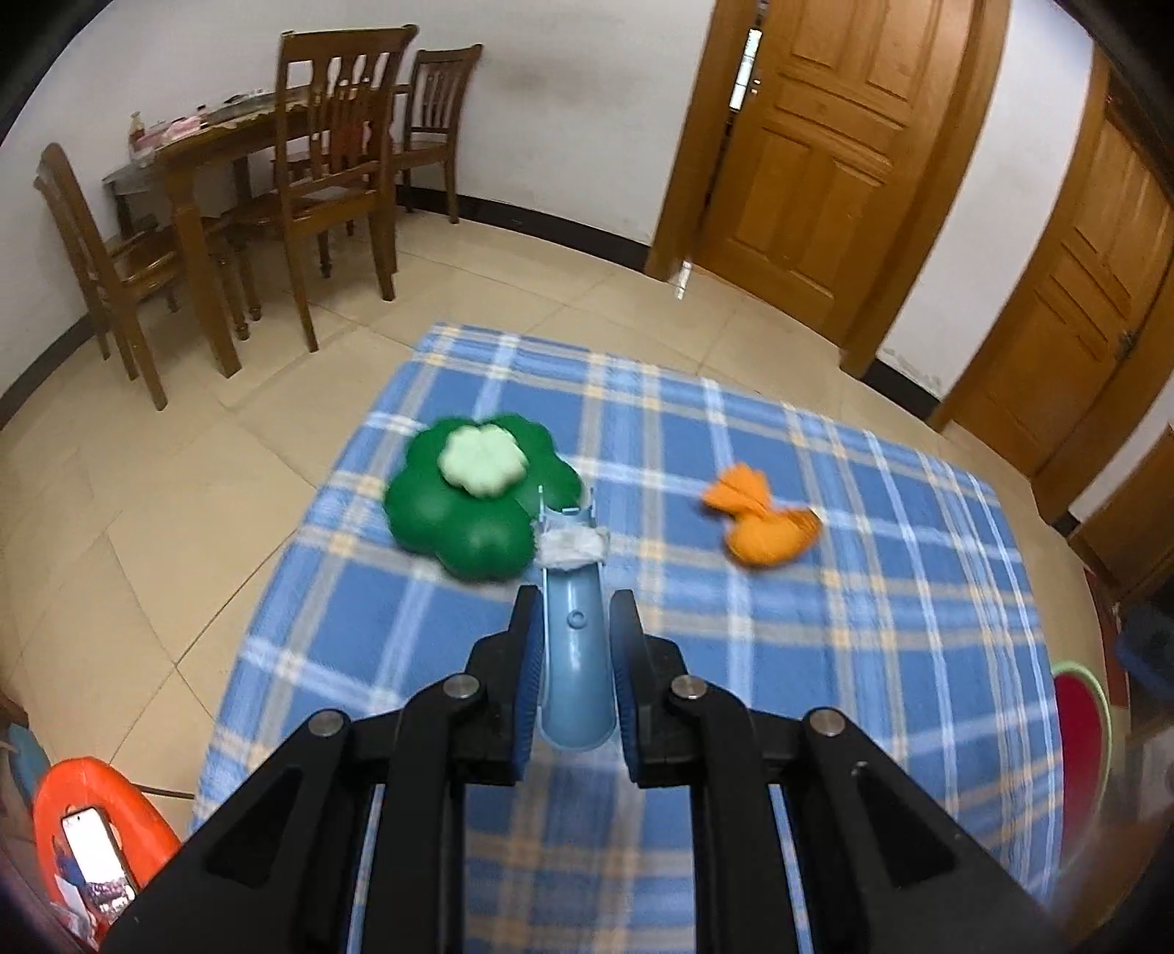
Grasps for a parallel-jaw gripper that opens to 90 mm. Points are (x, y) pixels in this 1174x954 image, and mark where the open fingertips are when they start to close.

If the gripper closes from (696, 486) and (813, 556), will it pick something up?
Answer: Yes

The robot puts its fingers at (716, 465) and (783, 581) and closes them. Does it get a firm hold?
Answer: Yes

